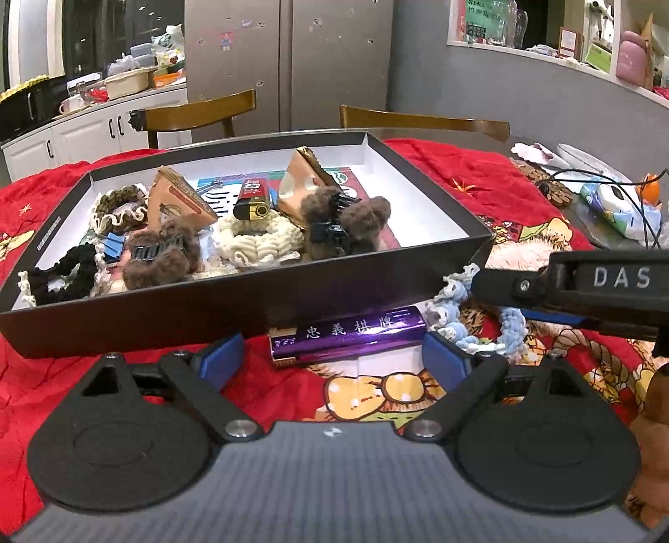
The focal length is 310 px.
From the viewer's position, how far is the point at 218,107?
0.896 metres

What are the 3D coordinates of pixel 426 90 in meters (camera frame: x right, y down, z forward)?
(0.404, -0.753, 1.185)

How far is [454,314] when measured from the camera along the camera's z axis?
0.528 feet

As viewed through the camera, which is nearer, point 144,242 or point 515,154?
point 144,242

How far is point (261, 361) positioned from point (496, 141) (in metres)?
0.687

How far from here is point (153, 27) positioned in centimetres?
133.2

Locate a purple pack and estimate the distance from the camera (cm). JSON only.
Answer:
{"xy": [349, 332], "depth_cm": 15.7}

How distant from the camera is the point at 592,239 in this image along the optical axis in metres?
0.291

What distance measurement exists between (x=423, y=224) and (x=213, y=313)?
16.9 cm

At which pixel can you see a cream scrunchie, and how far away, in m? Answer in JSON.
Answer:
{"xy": [259, 240], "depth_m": 0.184}

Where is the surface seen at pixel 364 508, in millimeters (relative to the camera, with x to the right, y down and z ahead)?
(5, 40, 39)

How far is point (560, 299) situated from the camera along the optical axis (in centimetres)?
8.7

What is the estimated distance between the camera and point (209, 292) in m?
0.136

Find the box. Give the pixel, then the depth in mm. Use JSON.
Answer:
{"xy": [167, 311], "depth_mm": 134}

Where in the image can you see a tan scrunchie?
(119, 205)

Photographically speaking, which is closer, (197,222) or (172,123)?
(197,222)

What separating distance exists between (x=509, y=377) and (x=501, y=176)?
0.330 m

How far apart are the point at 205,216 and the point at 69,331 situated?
129mm

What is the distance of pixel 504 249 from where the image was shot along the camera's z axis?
229mm

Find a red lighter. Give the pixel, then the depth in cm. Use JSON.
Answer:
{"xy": [251, 201], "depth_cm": 21.0}

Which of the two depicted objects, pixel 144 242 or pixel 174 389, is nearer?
pixel 174 389

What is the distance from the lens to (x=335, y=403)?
13.4 cm

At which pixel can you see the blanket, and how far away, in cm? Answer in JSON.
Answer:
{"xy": [460, 167], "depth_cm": 35.9}
